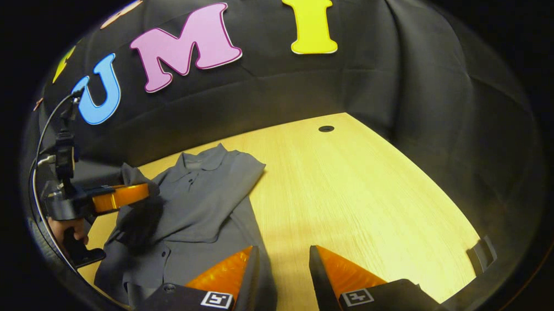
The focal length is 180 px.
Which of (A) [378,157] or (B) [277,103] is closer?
(A) [378,157]

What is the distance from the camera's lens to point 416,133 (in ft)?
1.641

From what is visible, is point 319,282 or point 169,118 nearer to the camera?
point 319,282

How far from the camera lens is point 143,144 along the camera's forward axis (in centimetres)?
62.3

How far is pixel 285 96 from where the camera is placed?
1.993 ft

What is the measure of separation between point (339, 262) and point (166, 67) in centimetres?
67.3

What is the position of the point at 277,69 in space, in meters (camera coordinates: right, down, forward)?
(0.001, -0.325, 0.524)

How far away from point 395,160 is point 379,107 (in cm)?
37.6

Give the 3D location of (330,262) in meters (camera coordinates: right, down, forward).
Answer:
(0.038, 0.085, 0.099)

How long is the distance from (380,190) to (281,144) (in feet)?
1.085

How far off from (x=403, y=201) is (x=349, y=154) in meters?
0.198

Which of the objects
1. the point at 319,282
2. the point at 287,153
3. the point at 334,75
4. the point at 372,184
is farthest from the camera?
the point at 334,75

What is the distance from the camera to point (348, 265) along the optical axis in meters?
0.091

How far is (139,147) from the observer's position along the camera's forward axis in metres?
0.625

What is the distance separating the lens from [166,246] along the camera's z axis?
0.260 metres

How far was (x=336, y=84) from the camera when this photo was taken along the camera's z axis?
23.17 inches

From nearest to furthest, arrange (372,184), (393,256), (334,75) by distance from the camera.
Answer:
(393,256) → (372,184) → (334,75)

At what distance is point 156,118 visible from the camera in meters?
0.555

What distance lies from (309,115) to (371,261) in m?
0.614

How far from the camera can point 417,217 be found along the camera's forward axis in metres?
0.200

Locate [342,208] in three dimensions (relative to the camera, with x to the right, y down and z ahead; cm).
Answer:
(10.9, 9.8, 26.7)

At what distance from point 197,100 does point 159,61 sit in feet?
0.741
